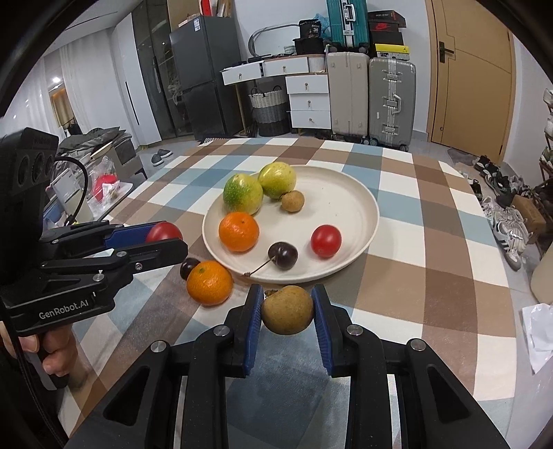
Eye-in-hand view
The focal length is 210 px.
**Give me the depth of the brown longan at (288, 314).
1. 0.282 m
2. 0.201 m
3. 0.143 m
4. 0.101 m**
4

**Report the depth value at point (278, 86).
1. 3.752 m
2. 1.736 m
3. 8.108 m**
2

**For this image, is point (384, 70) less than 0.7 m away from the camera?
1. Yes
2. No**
2

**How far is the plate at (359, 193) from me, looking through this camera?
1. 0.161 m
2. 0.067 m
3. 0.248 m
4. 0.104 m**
3

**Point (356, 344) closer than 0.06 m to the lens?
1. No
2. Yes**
1

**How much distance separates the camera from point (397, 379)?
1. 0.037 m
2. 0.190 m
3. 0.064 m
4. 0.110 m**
3

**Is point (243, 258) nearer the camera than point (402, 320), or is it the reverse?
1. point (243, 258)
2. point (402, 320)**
2

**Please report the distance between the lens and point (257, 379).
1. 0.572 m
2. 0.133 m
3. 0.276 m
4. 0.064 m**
2

